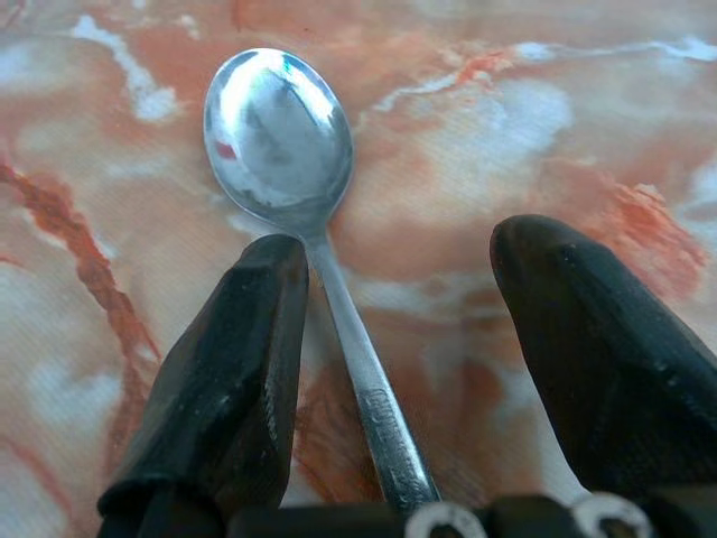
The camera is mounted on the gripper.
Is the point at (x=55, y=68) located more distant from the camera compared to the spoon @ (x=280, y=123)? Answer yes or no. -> Yes
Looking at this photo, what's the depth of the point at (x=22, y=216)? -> About 130mm
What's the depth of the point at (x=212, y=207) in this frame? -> About 128mm
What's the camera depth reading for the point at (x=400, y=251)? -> About 118mm
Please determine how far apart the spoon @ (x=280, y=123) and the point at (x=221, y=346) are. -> About 78mm
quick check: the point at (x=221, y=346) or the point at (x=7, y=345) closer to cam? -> The point at (x=221, y=346)
